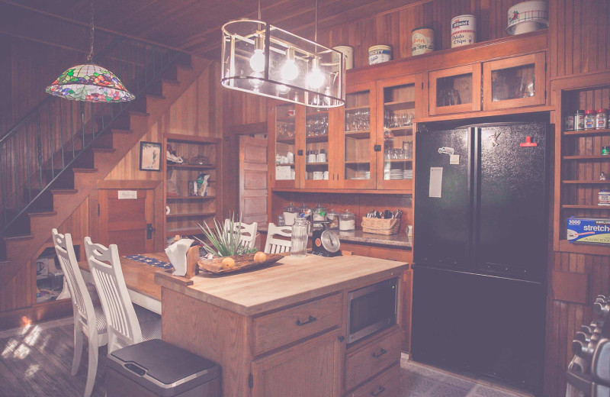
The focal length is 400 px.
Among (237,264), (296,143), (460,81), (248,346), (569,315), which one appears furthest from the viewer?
(296,143)

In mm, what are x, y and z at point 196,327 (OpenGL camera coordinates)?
(-463, -551, -1700)

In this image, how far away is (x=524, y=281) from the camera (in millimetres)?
2645

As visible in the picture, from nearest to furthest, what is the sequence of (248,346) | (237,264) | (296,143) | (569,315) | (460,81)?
(248,346) < (237,264) < (569,315) < (460,81) < (296,143)

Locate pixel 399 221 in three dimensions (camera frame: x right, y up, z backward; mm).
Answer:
(882, -211, -3740)

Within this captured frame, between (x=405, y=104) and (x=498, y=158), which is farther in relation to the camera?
(x=405, y=104)

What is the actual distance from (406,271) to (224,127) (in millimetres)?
3392

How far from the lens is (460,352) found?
9.42 ft

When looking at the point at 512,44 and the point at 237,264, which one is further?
the point at 512,44

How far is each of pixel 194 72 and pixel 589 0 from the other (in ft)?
13.9

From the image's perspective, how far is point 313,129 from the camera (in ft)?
13.7

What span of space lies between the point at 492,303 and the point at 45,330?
12.6 ft

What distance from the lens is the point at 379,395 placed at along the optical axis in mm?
2148

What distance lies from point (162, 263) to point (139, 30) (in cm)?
298

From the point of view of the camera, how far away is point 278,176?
4.47 m

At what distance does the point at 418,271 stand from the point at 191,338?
6.34 ft

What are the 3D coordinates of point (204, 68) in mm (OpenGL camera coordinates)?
(-1341, 1739, -5340)

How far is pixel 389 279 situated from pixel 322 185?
1.92 meters

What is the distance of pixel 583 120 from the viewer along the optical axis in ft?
8.66

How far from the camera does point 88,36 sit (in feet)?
15.5

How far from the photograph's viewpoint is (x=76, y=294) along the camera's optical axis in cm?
261

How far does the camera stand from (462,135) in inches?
114

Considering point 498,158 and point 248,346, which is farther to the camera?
point 498,158
